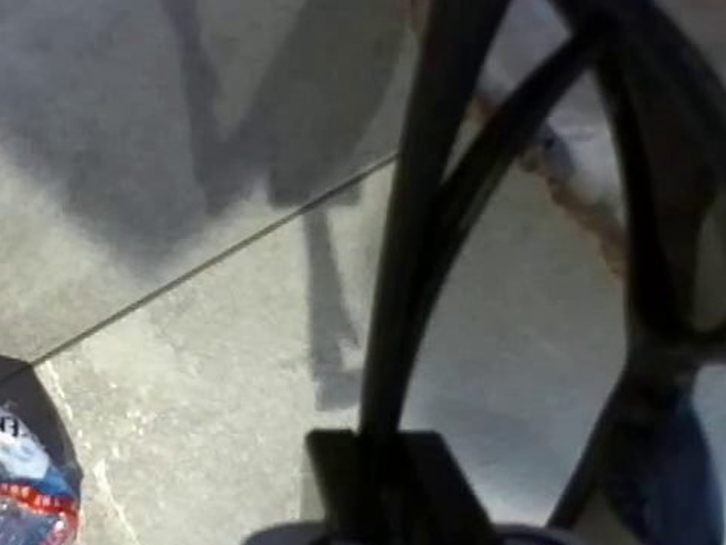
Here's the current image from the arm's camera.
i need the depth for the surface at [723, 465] 307 millimeters
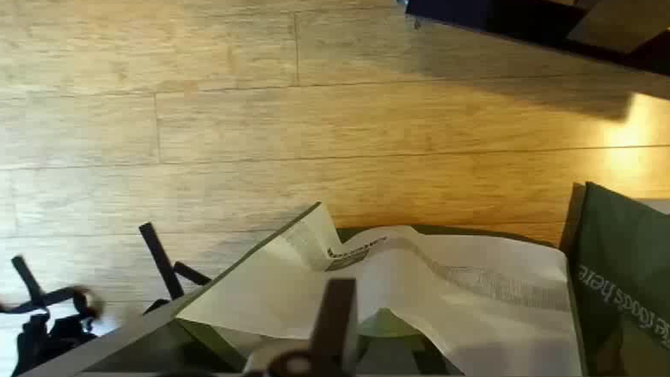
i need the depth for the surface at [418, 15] 1043 millimeters
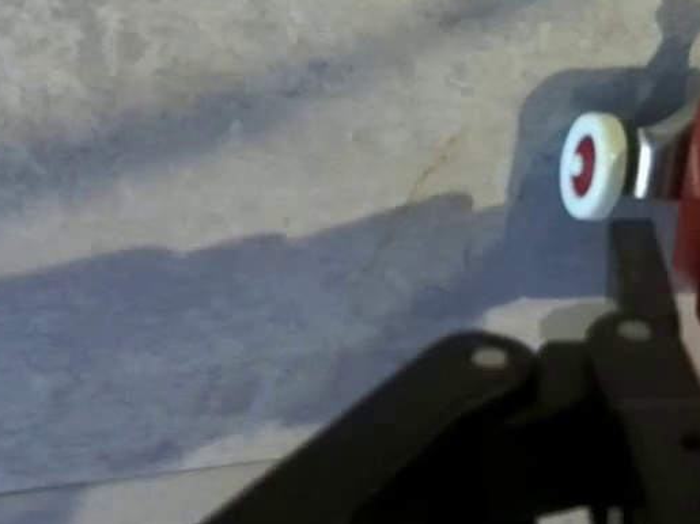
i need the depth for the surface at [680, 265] 169 millimeters
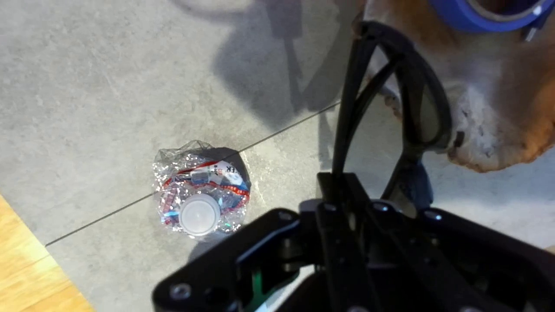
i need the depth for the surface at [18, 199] 264 millimeters
